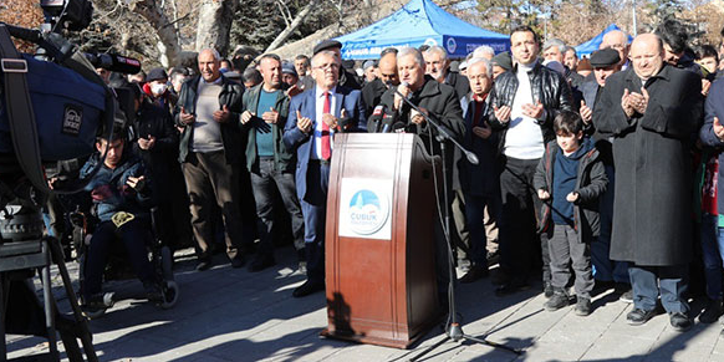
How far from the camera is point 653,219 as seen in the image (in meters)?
4.76

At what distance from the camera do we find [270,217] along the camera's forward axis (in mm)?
7099

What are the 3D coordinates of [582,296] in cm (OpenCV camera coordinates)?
(165, 86, 529)

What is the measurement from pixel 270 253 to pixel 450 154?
2243mm

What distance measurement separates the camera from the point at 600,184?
5215 millimetres

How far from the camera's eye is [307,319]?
550cm

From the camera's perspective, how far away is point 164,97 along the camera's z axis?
8.51 m

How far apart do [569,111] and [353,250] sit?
6.50ft

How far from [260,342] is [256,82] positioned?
3.45 metres

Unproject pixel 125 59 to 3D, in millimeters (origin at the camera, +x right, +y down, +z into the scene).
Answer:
(-777, -401, 2365)

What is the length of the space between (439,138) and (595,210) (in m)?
1.61

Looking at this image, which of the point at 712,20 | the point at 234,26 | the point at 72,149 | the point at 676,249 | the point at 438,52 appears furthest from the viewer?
the point at 712,20

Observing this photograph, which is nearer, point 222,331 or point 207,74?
point 222,331

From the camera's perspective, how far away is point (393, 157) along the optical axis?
4.72 meters

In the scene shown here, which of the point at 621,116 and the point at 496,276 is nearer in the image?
the point at 621,116

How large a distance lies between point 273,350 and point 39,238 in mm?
2975

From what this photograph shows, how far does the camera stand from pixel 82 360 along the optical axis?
236 centimetres

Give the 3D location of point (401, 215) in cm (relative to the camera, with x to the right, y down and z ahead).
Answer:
(26, 23, 466)

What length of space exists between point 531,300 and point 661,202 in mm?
1402

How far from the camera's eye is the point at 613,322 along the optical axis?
16.5ft

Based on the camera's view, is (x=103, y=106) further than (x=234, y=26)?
No

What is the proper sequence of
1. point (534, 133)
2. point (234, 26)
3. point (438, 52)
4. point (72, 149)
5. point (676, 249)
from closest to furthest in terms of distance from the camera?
point (72, 149)
point (676, 249)
point (534, 133)
point (438, 52)
point (234, 26)

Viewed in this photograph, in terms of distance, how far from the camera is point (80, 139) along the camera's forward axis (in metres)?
2.04
